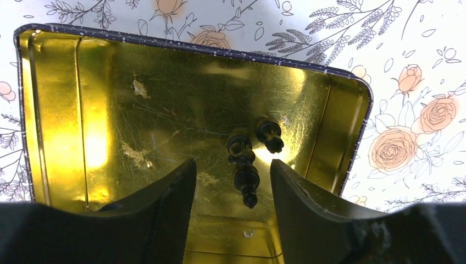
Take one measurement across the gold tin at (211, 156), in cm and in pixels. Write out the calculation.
True size ≈ 16.9 cm
Edges: (23, 127), (345, 178)
Size in pixels = √((345 − 23)² + (178 − 127)²) = 326 px
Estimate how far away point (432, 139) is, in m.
0.19
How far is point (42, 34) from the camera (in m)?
0.11
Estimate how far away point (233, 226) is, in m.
0.20
